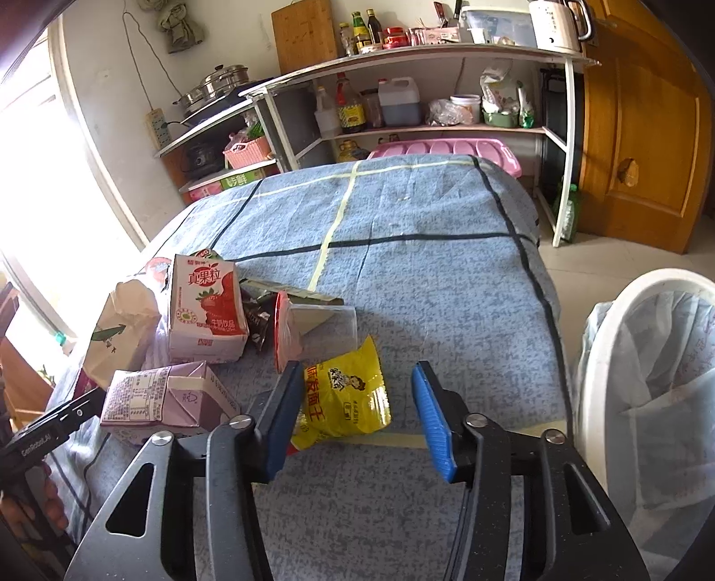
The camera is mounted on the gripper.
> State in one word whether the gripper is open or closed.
Open
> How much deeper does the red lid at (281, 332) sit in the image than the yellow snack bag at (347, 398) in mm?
24 mm
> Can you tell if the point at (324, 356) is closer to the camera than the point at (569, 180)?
Yes
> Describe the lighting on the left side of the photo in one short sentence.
The left side is overexposed by bright light coming in.
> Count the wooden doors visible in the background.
There is one wooden door.
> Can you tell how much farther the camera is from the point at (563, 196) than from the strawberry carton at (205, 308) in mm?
542 mm
